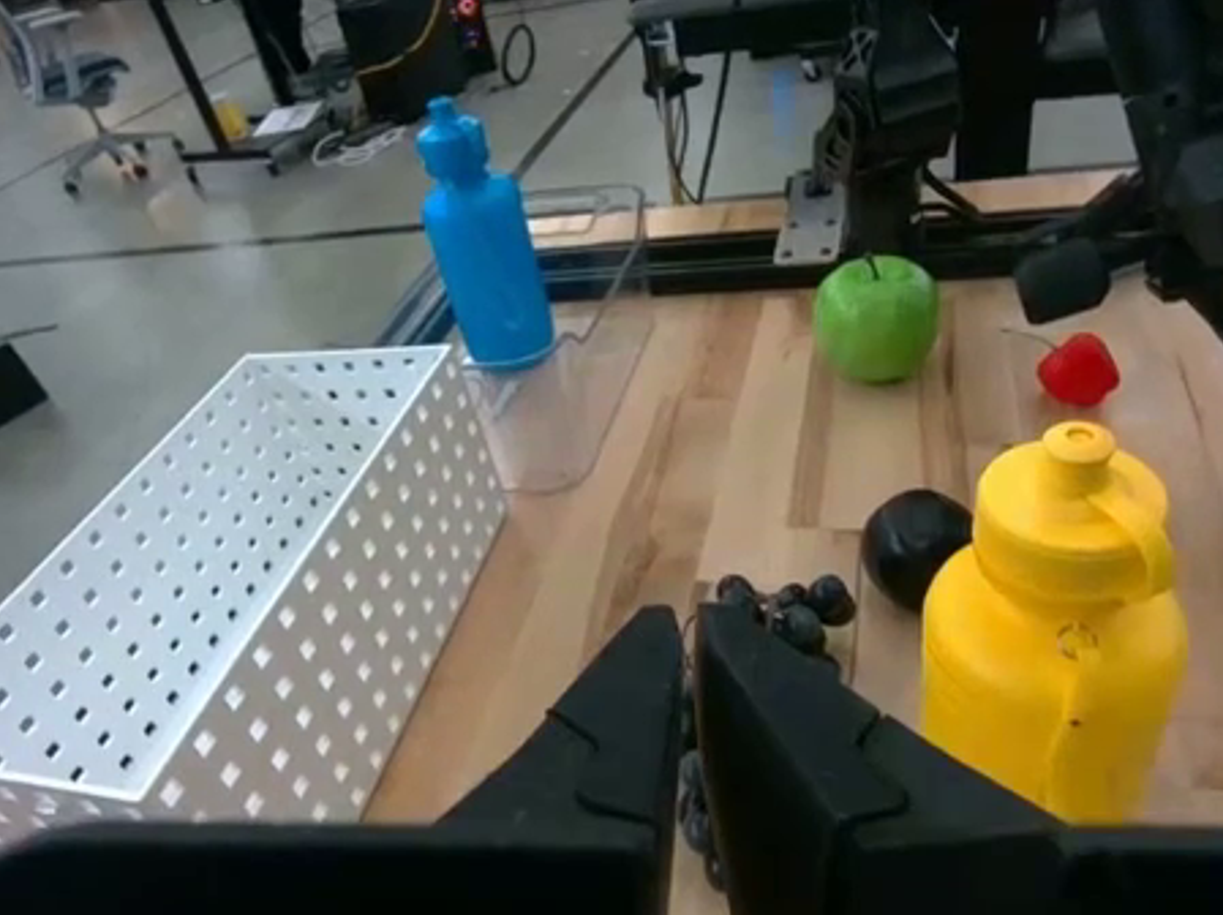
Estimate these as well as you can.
Please work out how wide the green apple at (875, 295) is.
around 7.6 centimeters

Which is the more distant of the green apple at (875, 295) and the yellow bottle at (1055, 624)?
the green apple

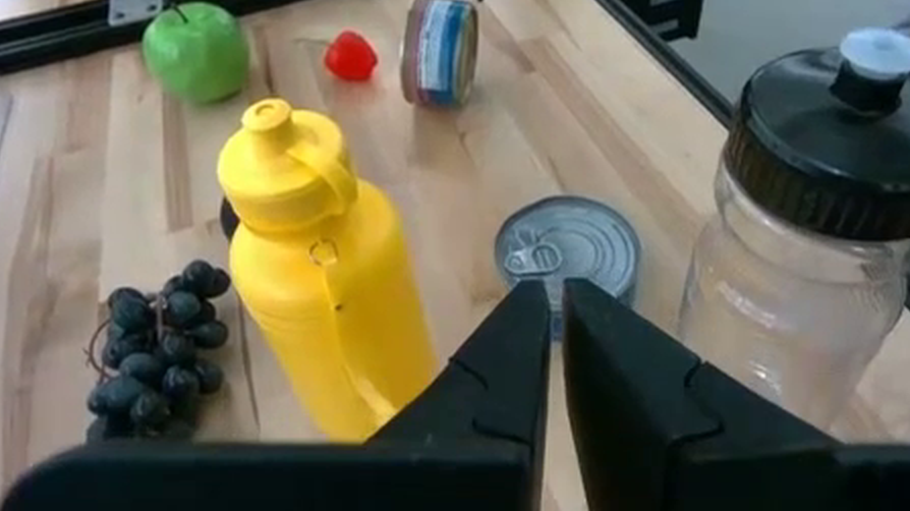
Which is the more distant of the yellow bottle at (318, 249) and the green apple at (192, 45)?
the green apple

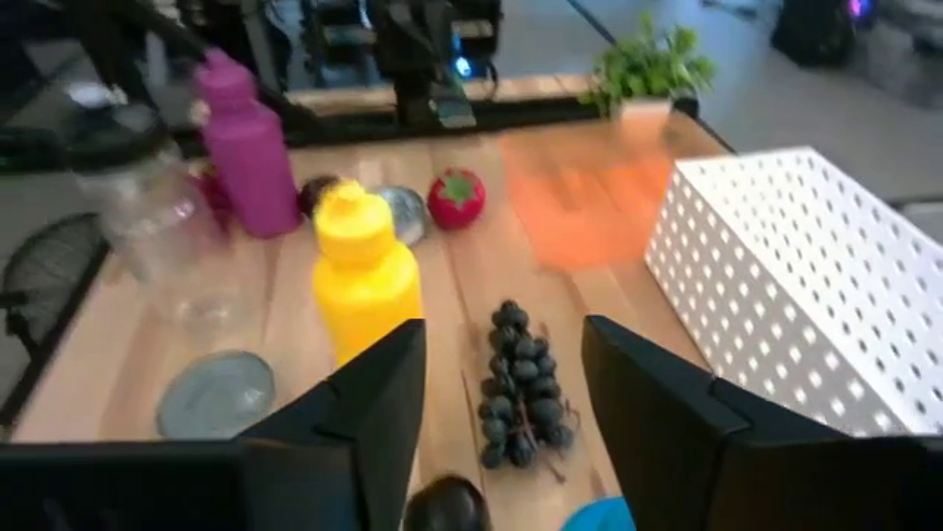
Which is the more distant of the yellow bottle at (364, 275) and the red tomato at (457, 192)?
the red tomato

